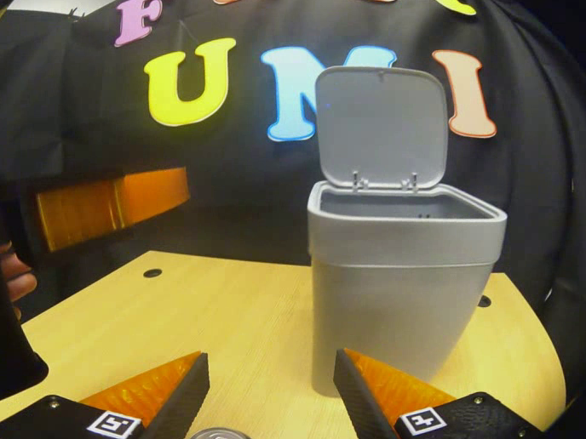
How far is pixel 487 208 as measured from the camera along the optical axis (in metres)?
0.247

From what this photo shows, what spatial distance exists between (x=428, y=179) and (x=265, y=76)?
0.509 m

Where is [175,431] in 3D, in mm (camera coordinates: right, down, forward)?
(-46, 95, 68)

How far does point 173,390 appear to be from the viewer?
0.087 meters

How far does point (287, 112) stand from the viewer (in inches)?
25.11

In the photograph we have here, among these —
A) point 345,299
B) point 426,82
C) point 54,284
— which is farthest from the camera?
point 54,284

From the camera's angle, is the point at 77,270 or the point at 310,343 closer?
the point at 310,343

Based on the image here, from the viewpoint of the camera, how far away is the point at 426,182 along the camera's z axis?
0.380 m

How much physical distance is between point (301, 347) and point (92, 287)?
1.837 feet

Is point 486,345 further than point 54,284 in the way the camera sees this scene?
No

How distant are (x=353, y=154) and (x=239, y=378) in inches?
15.63

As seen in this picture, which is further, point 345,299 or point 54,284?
point 54,284

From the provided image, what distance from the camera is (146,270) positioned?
2.114 feet

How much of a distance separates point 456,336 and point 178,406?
0.292 metres

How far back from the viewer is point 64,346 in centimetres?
31.9

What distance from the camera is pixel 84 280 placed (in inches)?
29.02

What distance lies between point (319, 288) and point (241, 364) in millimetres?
218

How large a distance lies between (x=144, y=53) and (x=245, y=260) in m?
0.828

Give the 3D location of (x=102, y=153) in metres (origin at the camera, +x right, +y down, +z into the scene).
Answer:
(-0.608, -0.259, 0.700)

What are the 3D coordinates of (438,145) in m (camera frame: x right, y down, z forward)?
(0.220, -0.131, 0.357)

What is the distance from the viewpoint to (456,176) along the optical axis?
610 millimetres

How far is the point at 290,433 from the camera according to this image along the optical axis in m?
0.222

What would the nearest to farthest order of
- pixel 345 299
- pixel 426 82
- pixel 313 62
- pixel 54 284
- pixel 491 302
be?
1. pixel 345 299
2. pixel 426 82
3. pixel 491 302
4. pixel 313 62
5. pixel 54 284
